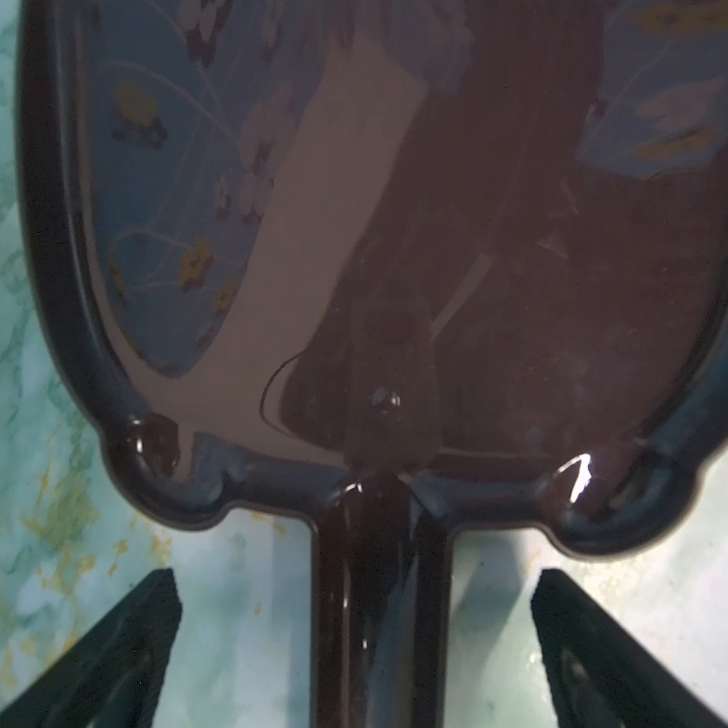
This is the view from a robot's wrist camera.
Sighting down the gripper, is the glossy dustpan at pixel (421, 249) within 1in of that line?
No
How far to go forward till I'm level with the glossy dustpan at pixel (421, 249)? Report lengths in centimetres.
3.5cm
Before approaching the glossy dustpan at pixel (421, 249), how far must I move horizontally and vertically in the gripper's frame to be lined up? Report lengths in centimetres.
1.7cm right / 6.3cm up
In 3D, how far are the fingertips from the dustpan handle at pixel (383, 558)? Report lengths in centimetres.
1.0cm
